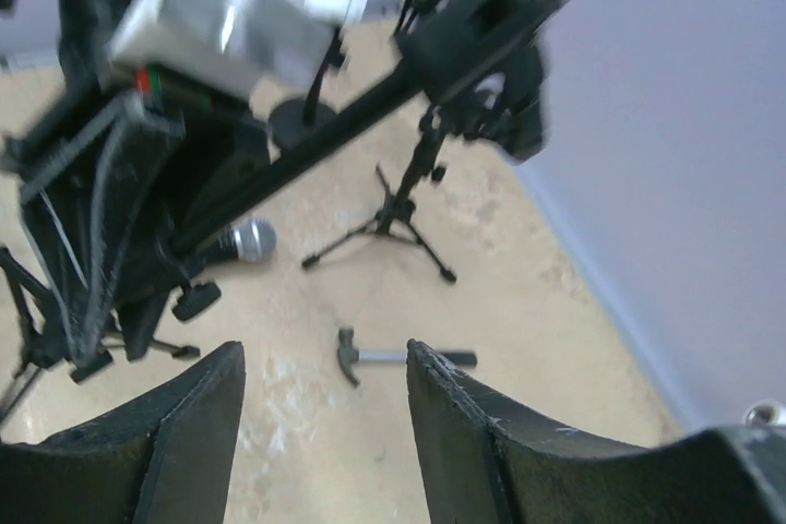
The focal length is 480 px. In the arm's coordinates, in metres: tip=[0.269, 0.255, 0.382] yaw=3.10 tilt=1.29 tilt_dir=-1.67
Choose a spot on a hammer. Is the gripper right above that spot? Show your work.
Hammer: pixel (395, 356)
Where the gripper would land: (256, 459)
Gap right in the picture ≈ 0.150 m
Gap up in the picture ≈ 0.111 m
Picture right, in the arm's axes = (cos(yaw), sin(yaw)) = (cos(3.10), sin(3.10)) = (-0.999, 0.042)
Picture up, in the arm's axes = (-sin(yaw), cos(yaw)) = (-0.042, -0.999)
Move = gap right * picture right + gap up * picture up = 0.150 * (-0.999, 0.042) + 0.111 * (-0.042, -0.999) = (-0.155, -0.105) m
Goal = tip + move = (0.269, 0.255) + (-0.155, -0.105) = (0.114, 0.150) m
Length of the move = sqrt((-0.155)^2 + (-0.105)^2) = 0.187 m
Lined up (within 0.02 m)? 0.187 >= 0.02, so no
